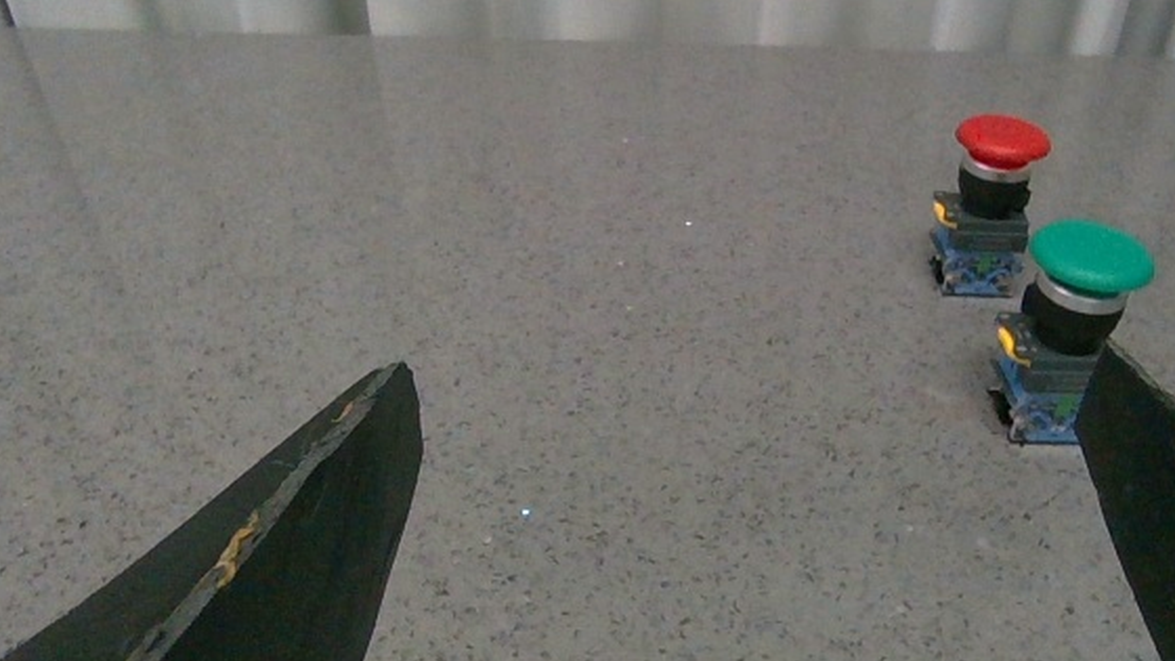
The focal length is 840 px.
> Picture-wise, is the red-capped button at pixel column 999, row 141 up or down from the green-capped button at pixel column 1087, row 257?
up
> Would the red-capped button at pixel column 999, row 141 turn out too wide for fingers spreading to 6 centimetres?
no
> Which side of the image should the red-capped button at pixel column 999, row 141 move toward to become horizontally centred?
left
